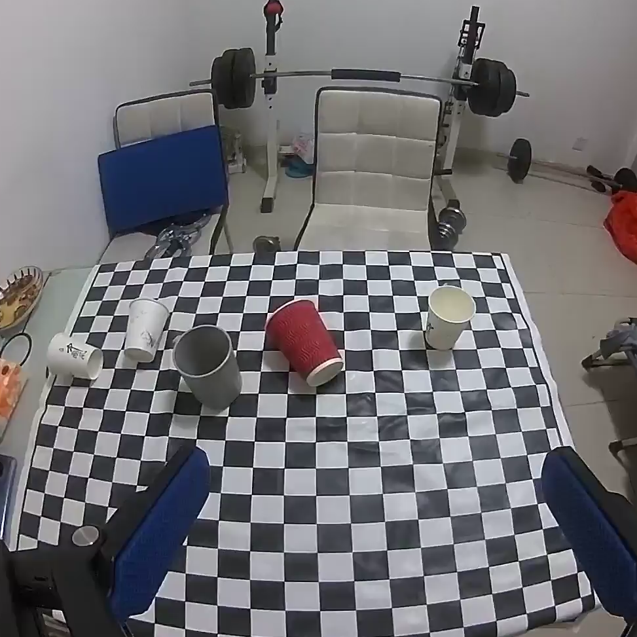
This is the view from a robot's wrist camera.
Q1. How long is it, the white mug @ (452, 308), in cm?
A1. approx. 10.5 cm

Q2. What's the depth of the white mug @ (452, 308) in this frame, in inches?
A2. approx. 24.8 in

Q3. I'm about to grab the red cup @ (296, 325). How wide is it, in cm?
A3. approx. 7.2 cm

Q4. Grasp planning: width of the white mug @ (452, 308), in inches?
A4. approx. 2.6 in

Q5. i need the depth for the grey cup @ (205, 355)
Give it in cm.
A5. approx. 56.8 cm

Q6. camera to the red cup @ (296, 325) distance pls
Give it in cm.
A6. approx. 59.1 cm

